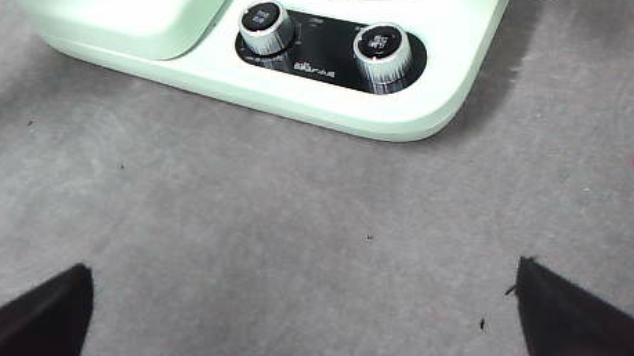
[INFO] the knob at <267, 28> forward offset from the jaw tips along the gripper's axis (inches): 11.8
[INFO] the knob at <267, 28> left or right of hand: left
